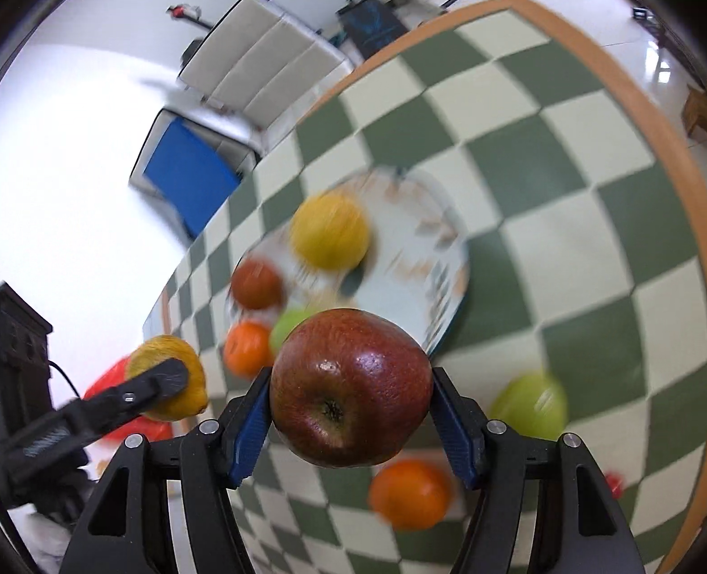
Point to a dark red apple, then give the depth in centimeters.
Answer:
(351, 388), 7.5 centimeters

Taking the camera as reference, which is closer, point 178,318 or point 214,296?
point 214,296

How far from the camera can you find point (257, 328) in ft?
0.844

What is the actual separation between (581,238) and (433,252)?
110mm

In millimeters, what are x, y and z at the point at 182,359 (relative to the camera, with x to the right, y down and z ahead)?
(-98, 40, 132)

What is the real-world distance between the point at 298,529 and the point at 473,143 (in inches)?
19.28

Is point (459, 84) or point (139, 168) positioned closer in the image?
point (459, 84)

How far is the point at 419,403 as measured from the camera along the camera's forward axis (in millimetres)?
82

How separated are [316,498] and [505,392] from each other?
256 mm

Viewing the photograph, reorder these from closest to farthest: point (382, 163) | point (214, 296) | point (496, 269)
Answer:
1. point (496, 269)
2. point (382, 163)
3. point (214, 296)

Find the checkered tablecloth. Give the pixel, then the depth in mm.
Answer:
(555,220), 148 mm

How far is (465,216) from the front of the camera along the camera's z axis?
0.188 meters

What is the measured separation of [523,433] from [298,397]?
123 mm

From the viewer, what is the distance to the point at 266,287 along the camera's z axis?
24.9cm

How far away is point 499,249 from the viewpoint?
0.172 metres

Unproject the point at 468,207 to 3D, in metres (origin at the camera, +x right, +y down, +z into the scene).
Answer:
(0.085, -0.060, 0.186)

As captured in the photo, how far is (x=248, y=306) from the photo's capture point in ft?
0.818

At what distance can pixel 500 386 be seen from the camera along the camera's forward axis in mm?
164

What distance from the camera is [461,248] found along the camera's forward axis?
0.532ft
